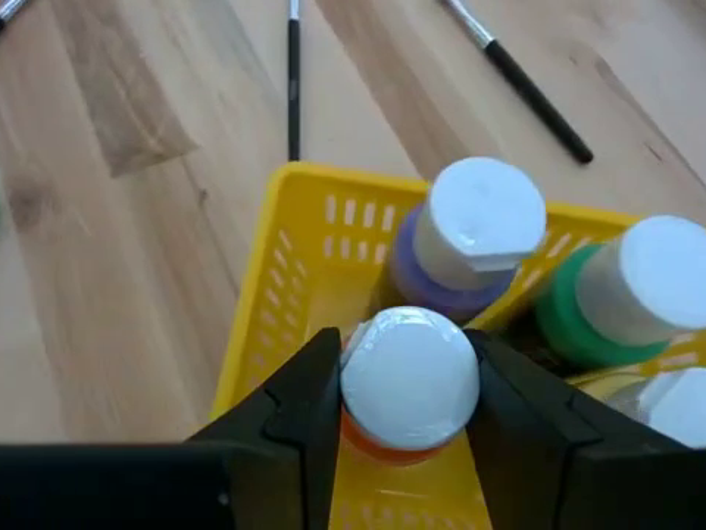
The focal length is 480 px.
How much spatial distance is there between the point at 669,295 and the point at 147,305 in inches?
7.09

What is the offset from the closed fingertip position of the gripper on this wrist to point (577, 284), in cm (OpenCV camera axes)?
(4.5, -1.4, 1.0)

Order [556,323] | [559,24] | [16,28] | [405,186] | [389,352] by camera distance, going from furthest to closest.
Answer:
[559,24] → [16,28] → [405,186] → [556,323] → [389,352]

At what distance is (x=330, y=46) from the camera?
0.254 metres

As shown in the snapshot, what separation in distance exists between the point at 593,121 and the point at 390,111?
0.107 m

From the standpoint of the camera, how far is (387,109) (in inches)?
9.47

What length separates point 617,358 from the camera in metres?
0.116

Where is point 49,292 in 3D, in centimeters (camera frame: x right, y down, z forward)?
(-12.5, 1.1, 19.6)

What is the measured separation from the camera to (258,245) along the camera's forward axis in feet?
0.483

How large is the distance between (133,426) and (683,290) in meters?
0.181

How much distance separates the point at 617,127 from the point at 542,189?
61mm

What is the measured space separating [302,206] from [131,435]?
107 mm

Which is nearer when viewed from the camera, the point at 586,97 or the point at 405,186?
the point at 405,186

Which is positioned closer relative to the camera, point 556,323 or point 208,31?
point 556,323

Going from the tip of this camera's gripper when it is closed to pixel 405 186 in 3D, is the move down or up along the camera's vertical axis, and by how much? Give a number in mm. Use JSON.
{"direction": "up", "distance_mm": 45}

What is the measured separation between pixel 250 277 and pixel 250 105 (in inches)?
4.96

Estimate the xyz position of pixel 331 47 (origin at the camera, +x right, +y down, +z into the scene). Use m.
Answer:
(-0.011, -0.115, 0.253)

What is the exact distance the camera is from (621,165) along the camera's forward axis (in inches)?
9.33

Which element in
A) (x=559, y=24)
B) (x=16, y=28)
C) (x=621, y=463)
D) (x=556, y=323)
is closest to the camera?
(x=621, y=463)

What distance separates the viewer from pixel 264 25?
0.840ft

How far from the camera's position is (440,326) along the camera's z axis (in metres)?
0.091

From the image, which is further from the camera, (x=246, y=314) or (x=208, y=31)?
(x=208, y=31)

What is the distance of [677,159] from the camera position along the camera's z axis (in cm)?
24.1

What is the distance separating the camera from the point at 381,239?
0.592ft

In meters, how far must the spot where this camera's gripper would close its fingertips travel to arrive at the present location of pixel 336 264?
0.091

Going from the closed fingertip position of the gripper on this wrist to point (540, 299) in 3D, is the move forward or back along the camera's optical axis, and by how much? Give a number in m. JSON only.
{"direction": "forward", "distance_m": 0.023}

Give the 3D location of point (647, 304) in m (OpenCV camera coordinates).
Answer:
(0.062, 0.008, 0.100)
